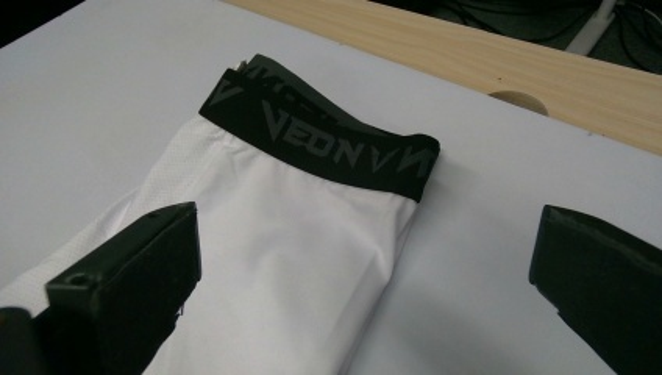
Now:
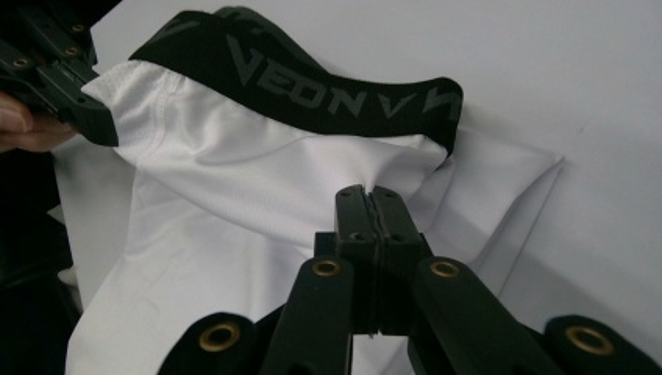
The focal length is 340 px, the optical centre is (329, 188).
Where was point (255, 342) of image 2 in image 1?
on the gripper
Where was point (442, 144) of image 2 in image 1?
moved
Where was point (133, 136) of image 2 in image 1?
moved
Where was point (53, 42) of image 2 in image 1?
out of view
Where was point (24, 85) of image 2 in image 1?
out of view
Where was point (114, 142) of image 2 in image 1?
moved
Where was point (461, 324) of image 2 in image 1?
on the gripper
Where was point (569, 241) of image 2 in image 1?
out of view
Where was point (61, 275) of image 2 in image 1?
out of view
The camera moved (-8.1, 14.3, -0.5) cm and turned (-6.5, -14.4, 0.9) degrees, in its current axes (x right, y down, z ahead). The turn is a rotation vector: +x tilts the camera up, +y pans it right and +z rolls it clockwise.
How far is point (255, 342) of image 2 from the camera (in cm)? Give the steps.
Match in image 1: it moves with the camera, so can't triangulate
Depth ≈ 5.5 cm
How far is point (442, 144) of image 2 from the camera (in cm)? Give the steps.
Match in image 1: it moved, so can't triangulate
Depth ≈ 13.5 cm
